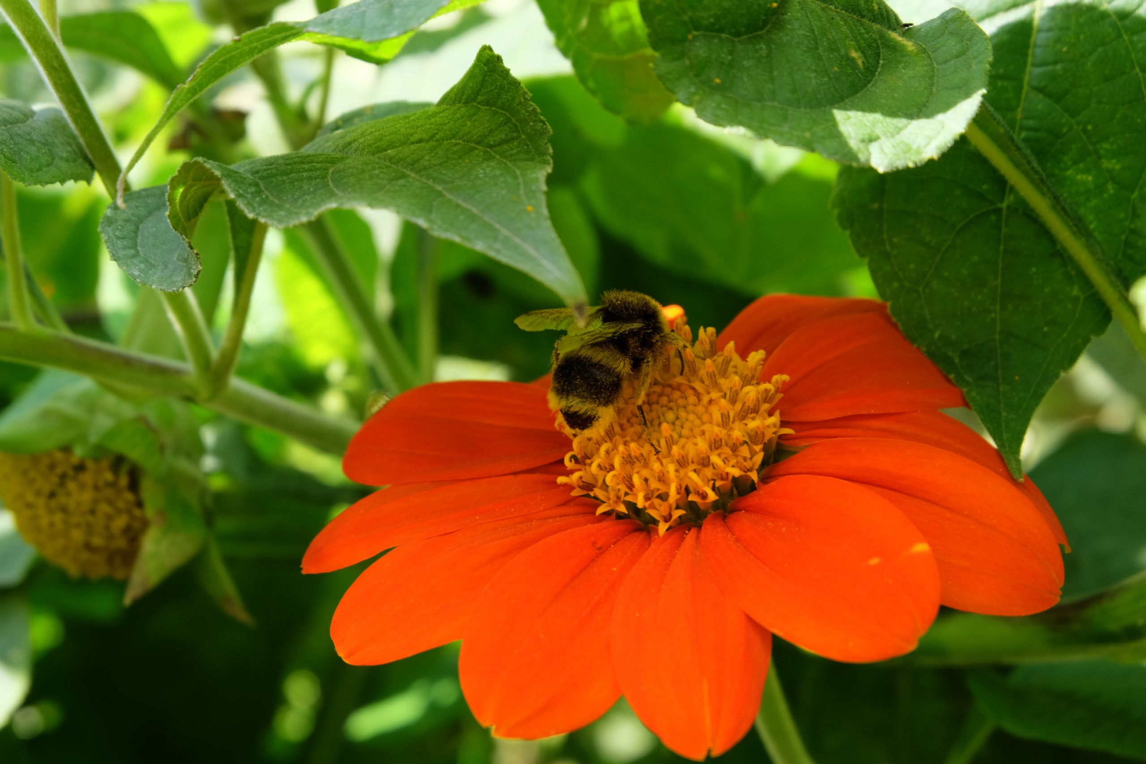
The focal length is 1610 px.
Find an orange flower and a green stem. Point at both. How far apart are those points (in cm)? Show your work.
Orange flower: pixel (686, 530), depth ≈ 16.1 cm
Green stem: pixel (237, 317), depth ≈ 16.9 cm
Gap across the image ≈ 5.1 cm
Depth gap = 16.9 - 16.1 = 0.8 cm
Distance = √(gap across the image² + depth gap²) = √(5.1² + 0.8²) = 5.2 cm
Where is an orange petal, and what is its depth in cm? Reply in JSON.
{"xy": [952, 519], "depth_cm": 14.4}
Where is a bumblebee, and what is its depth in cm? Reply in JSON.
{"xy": [603, 354], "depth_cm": 17.1}
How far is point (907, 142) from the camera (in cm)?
13.6
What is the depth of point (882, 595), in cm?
13.5
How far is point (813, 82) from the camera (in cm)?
14.2
